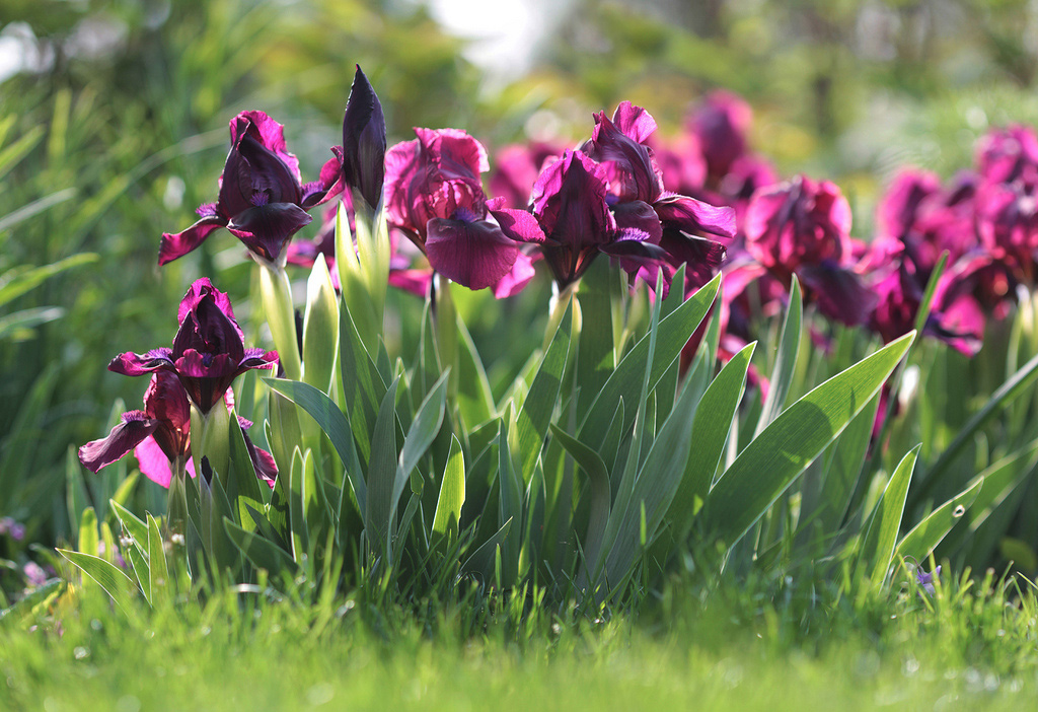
Prompt: What's the distance from my viewpoint to the green leaf near (629,465) (metres)?
Response: 0.424 m

Prompt: Tell me if pixel (1009,242) is farther away than pixel (842,290). Return a boolean.
Response: true

Prompt: Pixel (593,194) — depth (metres)?
Response: 0.423 m

Prompt: Tell me the distance between the camera and pixel (581,368). Use metres.
Response: 0.472 m

Prompt: Find the real distance, not the image one, between the green leaf near (629,465) and pixel (581,368). Use metres.
Response: 0.063 m

Prompt: If I drew a straight line from pixel (842,290) to pixel (1009,242), how long would it be (metres)?
Response: 0.153 m

